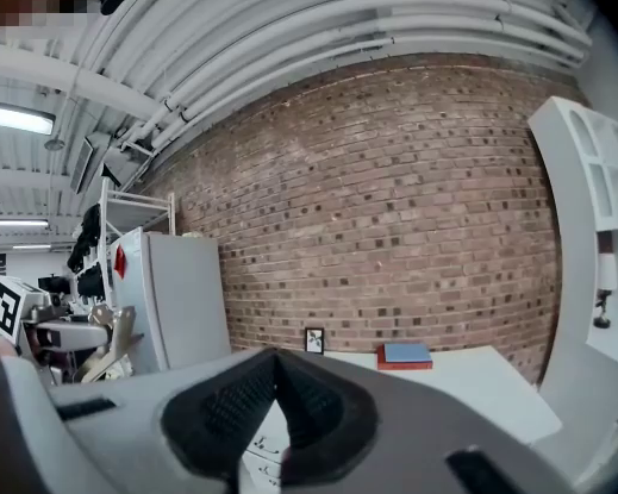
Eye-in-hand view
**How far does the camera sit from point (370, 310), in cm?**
~89.2 cm

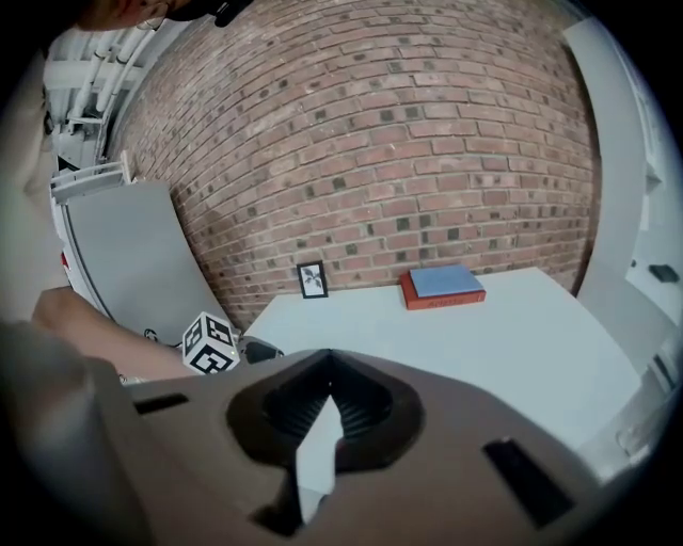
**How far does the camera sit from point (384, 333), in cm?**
~41.7 cm

